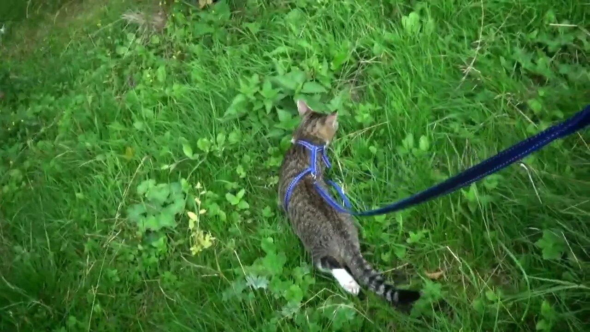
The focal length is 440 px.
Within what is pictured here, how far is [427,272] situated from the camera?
2.10m

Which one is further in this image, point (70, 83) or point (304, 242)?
point (70, 83)

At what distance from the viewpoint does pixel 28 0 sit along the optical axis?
4.87 meters

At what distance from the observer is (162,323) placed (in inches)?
95.7

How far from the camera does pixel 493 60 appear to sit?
241 centimetres

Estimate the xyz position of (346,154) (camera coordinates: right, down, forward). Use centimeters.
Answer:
(30, -7, 257)

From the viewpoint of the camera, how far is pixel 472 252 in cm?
204

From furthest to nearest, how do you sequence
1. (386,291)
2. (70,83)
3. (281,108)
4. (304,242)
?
(70,83) > (281,108) > (304,242) > (386,291)

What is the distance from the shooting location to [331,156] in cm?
259

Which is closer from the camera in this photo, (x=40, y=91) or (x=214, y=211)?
(x=214, y=211)

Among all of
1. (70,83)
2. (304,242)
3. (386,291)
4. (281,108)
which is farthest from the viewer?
(70,83)

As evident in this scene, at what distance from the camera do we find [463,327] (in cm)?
184

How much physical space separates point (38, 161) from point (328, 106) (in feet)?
7.41

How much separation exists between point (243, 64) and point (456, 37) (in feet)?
4.66

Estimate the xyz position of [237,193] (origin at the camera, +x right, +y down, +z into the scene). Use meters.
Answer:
(-0.35, 0.17, 2.65)

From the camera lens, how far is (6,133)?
3701 mm

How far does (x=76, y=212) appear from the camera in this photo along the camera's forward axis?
2949 millimetres

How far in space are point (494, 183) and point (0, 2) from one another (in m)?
5.49

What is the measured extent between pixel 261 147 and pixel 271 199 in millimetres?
373

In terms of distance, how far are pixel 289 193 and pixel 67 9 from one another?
12.1 feet

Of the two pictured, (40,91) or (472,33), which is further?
(40,91)

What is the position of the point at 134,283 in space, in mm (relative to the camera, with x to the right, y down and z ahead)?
(-958, 703, 2635)

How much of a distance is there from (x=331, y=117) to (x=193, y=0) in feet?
6.31
